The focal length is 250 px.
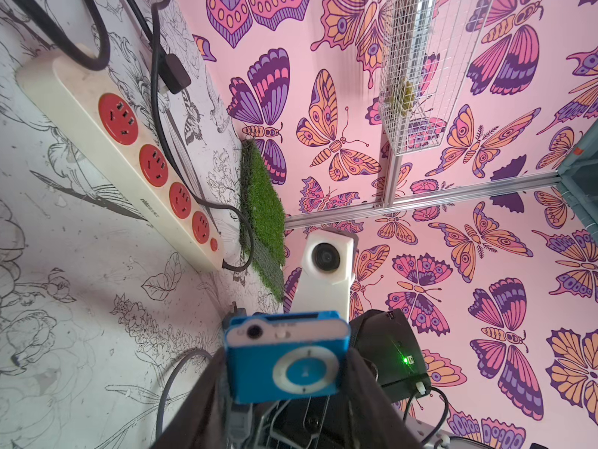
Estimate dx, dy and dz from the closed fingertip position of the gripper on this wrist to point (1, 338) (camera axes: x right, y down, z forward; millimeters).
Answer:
(-154, 8, 31)

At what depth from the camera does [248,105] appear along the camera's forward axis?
0.578m

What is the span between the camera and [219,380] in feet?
0.256

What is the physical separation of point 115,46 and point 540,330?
1026 millimetres

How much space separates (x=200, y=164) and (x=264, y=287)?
0.334 m

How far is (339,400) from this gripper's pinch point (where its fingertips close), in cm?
10.9

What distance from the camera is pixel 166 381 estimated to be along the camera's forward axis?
0.244 metres

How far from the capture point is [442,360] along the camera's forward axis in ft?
2.279

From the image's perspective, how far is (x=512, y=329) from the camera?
705 mm

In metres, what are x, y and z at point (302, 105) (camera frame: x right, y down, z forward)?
(0.006, -0.266, 0.596)

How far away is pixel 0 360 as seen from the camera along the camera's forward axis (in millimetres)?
126

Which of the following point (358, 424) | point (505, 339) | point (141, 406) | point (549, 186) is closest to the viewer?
point (358, 424)

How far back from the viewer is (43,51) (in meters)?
0.168

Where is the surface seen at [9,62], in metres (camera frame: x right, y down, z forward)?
(-0.181, -0.095, 0.147)

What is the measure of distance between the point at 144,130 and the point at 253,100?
1.311ft

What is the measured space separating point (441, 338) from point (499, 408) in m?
0.171

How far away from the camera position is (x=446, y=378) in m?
0.677

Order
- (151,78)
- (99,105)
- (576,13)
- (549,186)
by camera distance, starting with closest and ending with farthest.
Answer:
(99,105) → (151,78) → (576,13) → (549,186)

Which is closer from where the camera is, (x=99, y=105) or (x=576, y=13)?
(x=99, y=105)

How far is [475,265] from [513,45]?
1.767 feet

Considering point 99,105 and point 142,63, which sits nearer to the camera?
point 99,105

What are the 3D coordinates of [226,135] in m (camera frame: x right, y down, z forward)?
(-0.152, -0.173, 0.514)

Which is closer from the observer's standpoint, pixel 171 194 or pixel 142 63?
pixel 171 194

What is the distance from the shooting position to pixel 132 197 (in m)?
0.224

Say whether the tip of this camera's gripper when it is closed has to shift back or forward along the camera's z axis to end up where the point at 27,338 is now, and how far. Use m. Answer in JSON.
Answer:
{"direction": "forward", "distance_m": 0.043}

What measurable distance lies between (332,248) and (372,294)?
0.679m

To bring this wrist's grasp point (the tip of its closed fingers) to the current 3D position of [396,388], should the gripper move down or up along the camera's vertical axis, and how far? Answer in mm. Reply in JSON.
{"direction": "down", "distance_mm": 93}
